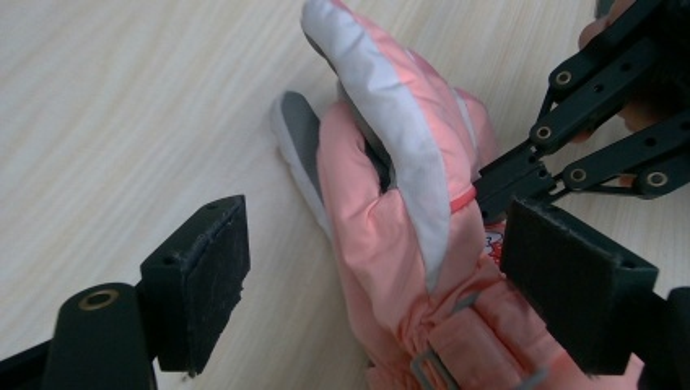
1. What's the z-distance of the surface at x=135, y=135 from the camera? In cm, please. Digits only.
19.5
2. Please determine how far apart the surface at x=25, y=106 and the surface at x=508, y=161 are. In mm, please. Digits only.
251
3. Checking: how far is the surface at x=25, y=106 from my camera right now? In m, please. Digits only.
0.193
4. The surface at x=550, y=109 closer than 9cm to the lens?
no
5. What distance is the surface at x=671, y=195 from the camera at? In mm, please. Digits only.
224
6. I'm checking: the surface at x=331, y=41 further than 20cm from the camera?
no
